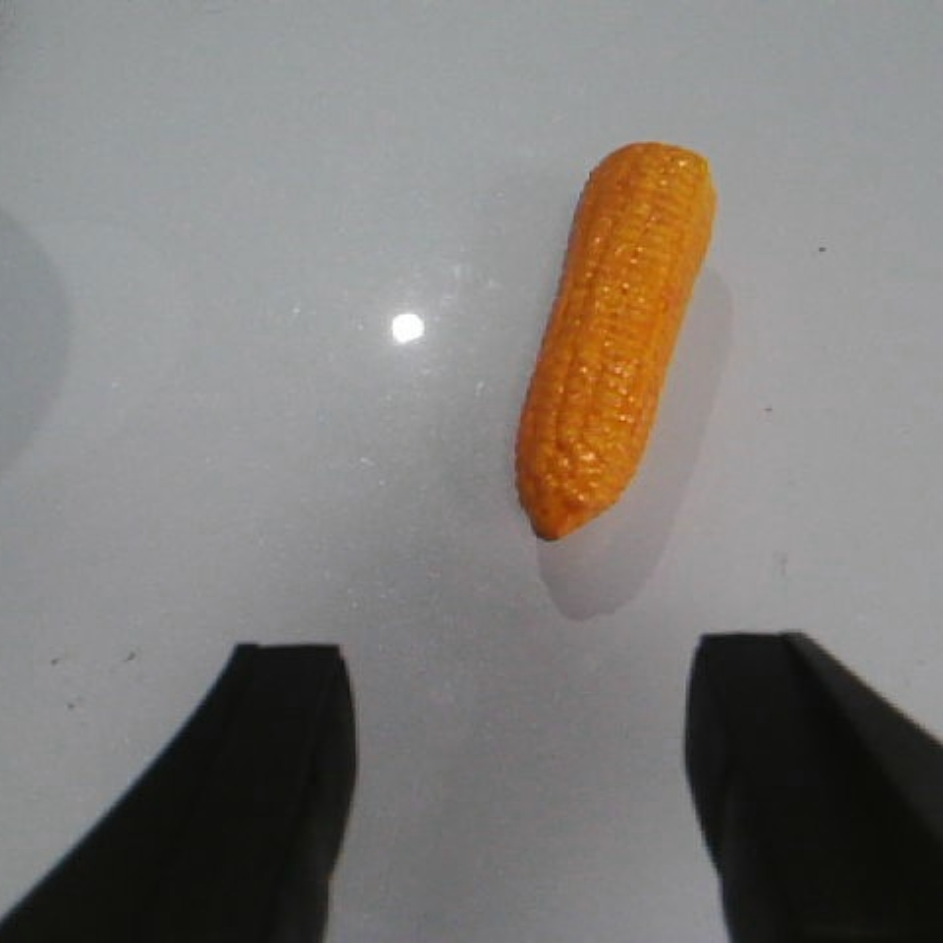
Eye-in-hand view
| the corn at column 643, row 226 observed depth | 29.6 cm. |
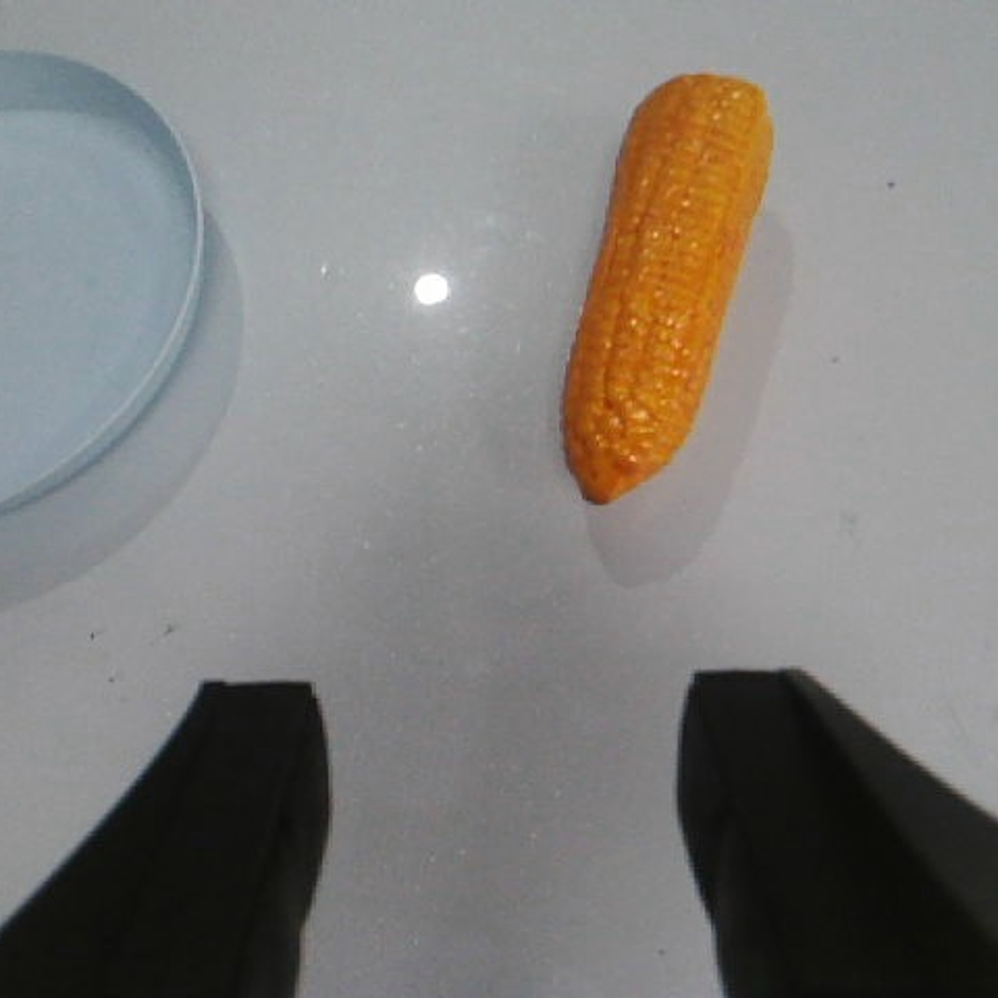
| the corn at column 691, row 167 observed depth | 28.9 cm. |
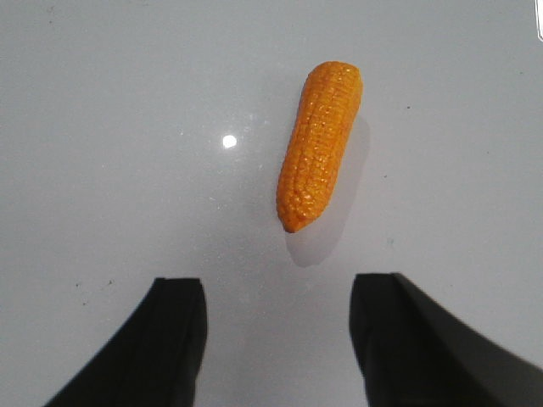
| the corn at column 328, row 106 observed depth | 29.5 cm. |
